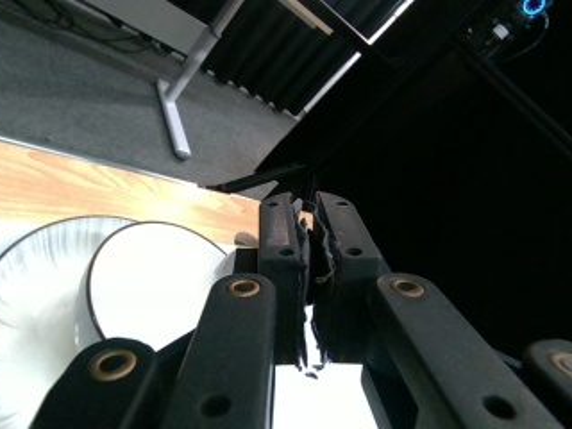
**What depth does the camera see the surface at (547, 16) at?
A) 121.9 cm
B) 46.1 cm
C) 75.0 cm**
A

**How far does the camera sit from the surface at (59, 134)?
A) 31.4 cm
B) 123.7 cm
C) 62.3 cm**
B

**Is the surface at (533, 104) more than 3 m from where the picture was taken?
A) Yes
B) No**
B

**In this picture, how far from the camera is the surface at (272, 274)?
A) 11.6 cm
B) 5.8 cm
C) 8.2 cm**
C

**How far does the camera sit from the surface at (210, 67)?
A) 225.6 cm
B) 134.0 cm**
A

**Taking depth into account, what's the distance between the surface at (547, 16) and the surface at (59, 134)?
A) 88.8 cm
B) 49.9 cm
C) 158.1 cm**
C

